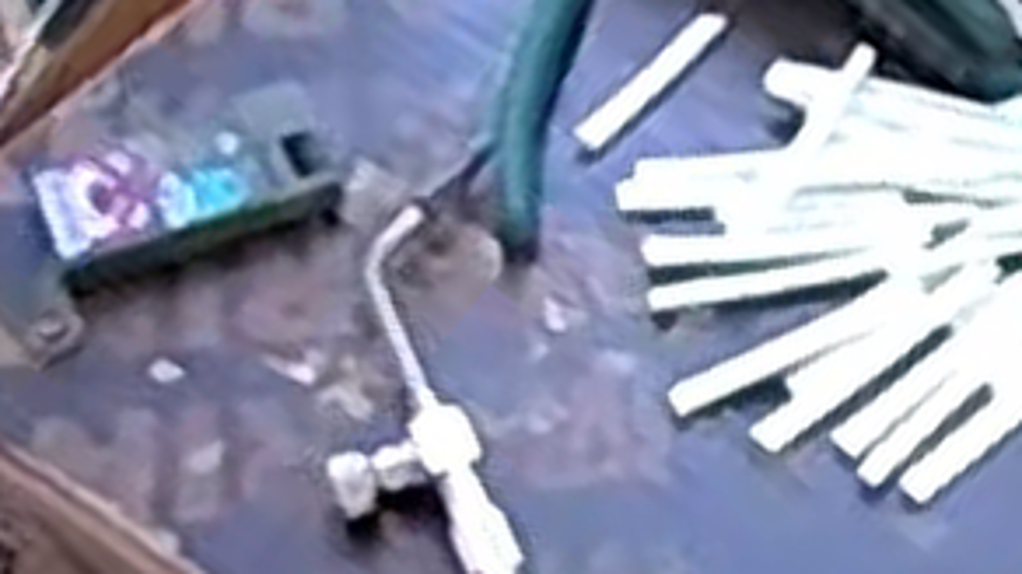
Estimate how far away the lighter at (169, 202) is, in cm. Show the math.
Endpoints: (44, 237), (326, 154)
Physical size ≈ 6.9 cm
Size in pixels = √((326 − 44)² + (237 − 154)²) = 294 px
Focal length ≈ 2660 px
Depth = focal length × physical size ÷ size in pixels = 2660 × 6.9 ÷ 294 = 62.4 cm
